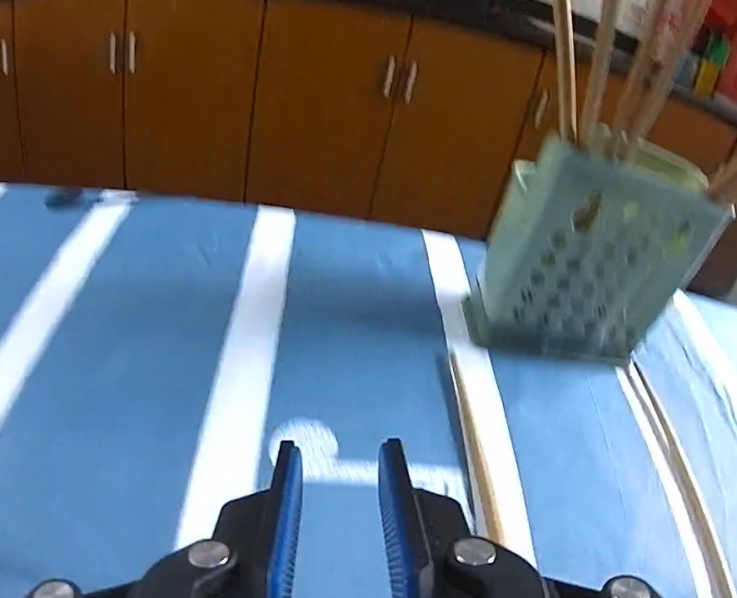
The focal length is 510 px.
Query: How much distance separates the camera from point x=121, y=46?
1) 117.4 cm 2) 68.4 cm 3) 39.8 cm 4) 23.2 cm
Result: 1
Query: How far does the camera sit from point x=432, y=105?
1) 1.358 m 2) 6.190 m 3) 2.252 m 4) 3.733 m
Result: 1
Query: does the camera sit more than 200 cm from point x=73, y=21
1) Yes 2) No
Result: 2
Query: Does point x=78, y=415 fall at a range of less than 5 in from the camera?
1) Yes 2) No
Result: 2
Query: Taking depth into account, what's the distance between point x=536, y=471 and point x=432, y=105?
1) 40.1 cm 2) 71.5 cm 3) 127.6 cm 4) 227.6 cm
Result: 3
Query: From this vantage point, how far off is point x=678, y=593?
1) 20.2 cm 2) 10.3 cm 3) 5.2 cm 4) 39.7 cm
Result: 1
